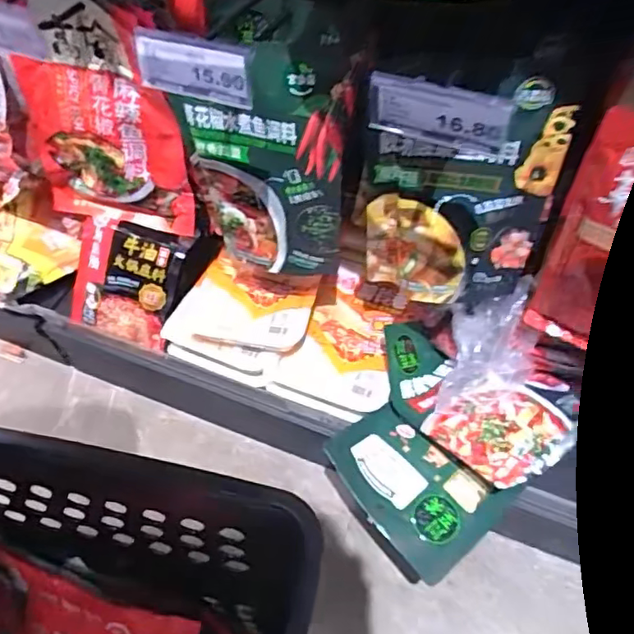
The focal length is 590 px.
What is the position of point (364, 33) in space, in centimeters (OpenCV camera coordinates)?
(4.3, -25.9, 54.0)

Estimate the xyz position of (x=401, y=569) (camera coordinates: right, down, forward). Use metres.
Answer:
(0.114, 0.342, 0.803)

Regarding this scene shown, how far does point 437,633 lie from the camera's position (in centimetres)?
74.2

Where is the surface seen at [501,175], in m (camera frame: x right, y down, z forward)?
(0.179, -0.137, 0.574)

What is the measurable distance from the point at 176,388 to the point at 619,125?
25.26 inches

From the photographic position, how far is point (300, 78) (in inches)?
21.51

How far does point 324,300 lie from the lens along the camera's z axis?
0.815 meters

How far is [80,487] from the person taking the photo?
38.4cm

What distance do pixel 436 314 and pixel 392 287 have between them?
0.079m

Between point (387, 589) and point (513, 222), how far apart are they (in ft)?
1.628

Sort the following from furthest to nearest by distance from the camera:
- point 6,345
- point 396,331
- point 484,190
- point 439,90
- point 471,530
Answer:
1. point 6,345
2. point 396,331
3. point 471,530
4. point 484,190
5. point 439,90

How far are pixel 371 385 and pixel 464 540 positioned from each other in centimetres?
20.3

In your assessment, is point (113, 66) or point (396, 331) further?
point (396, 331)

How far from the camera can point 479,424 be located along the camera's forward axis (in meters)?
0.675

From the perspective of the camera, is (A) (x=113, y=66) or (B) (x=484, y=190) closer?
(B) (x=484, y=190)

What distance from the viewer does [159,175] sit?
0.759 m

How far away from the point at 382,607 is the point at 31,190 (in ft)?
2.577

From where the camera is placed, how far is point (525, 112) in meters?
0.535

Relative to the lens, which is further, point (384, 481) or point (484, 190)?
point (384, 481)

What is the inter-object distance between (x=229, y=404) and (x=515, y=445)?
380 millimetres

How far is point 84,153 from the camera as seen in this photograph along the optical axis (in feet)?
2.409

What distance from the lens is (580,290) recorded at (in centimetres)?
61.1

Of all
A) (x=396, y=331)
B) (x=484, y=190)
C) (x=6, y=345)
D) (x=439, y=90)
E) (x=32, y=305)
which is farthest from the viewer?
(x=6, y=345)
